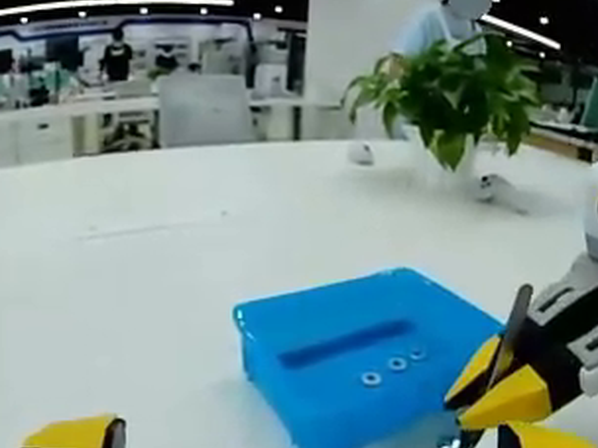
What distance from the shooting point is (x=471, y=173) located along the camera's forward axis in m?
0.81

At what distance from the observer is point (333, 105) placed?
3187mm

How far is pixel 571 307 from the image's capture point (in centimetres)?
19.7

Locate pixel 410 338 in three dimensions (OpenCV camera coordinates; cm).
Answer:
(9.7, 10.1, 34.5)

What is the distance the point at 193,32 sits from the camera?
495.9 cm

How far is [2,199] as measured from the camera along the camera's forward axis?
0.66 meters

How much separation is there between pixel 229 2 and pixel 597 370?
579.8 centimetres

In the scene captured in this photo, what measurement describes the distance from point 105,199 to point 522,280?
0.67m

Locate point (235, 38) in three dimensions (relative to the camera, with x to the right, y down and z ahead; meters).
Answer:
(-0.873, -2.489, 5.120)

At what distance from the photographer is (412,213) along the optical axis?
0.68 metres

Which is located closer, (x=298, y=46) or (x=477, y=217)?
(x=477, y=217)

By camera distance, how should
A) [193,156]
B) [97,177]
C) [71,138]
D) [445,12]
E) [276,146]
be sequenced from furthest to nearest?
[71,138] → [445,12] → [276,146] → [193,156] → [97,177]

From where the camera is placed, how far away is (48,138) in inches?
88.92

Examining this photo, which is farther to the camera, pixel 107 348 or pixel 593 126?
pixel 593 126

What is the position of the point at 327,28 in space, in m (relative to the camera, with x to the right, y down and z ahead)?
(0.251, -1.802, 3.509)

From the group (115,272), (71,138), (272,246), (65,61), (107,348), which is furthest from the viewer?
(65,61)

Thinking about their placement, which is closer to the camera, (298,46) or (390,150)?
(390,150)

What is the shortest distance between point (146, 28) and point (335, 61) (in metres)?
2.93

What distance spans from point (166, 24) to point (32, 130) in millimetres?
3339

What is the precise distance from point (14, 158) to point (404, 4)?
3.18 meters

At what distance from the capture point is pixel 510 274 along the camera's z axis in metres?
0.48

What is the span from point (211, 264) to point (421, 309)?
0.24 metres

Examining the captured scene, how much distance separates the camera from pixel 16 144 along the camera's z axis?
216.5 cm
